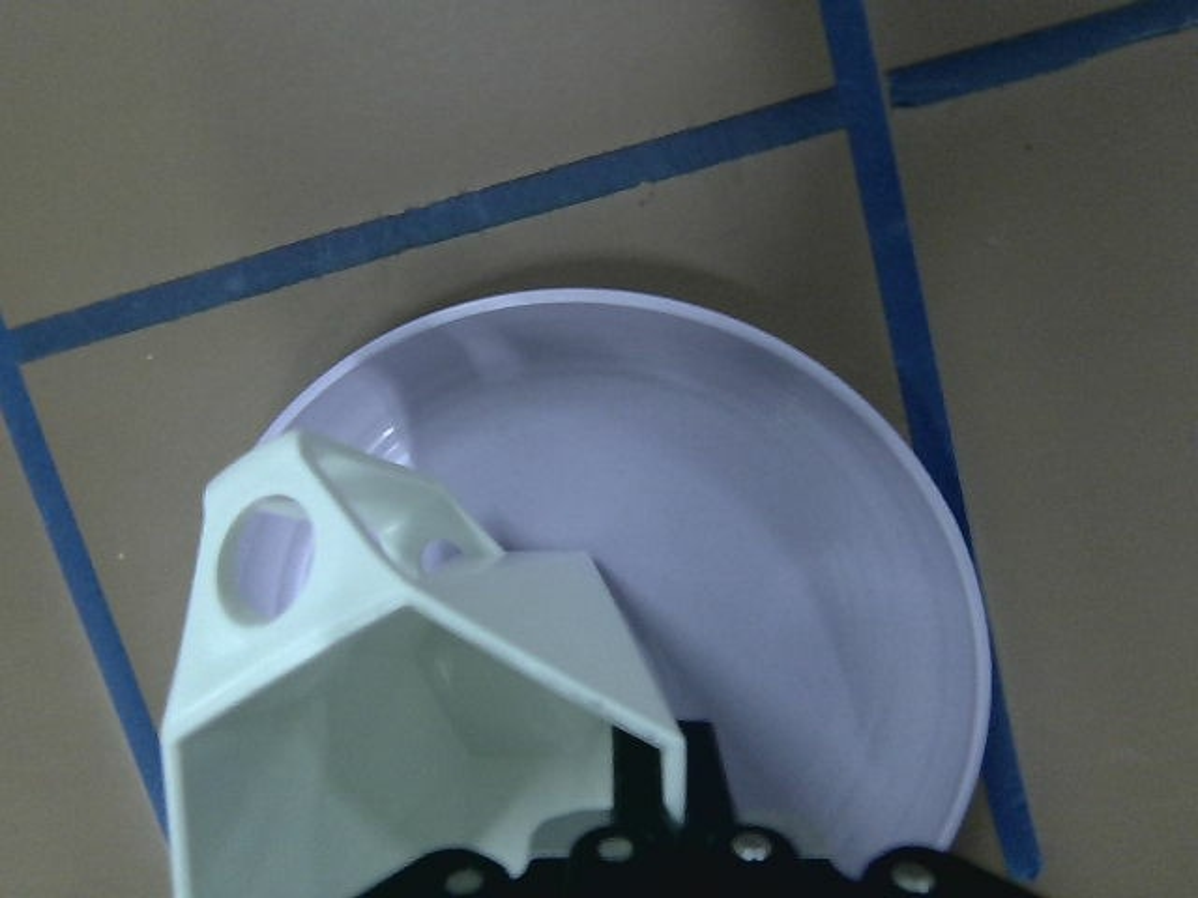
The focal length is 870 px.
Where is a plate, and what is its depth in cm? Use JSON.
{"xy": [772, 537], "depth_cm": 22.5}
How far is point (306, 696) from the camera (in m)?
0.157
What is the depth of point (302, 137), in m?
0.220
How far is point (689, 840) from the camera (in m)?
0.116
